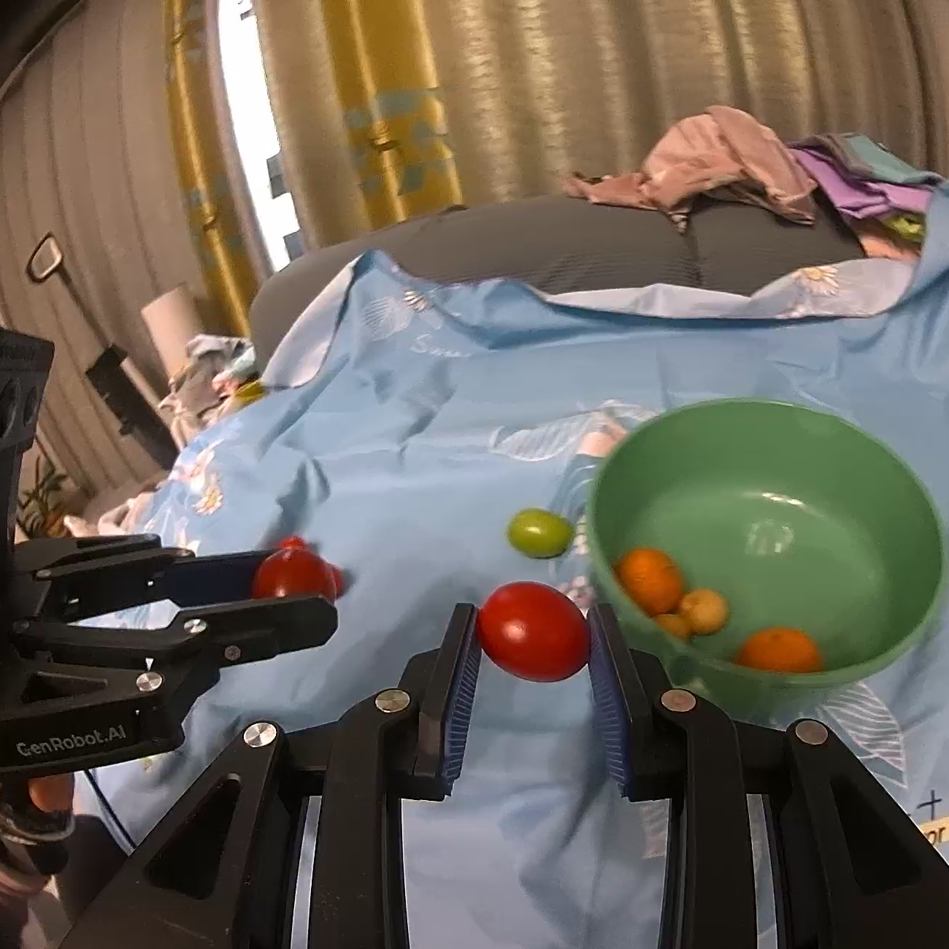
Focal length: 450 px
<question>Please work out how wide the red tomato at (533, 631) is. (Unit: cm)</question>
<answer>Around 2.8 cm.</answer>
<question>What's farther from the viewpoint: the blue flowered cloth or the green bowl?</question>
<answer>The blue flowered cloth.</answer>
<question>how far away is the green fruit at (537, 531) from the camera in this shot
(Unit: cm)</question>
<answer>Around 29.7 cm.</answer>
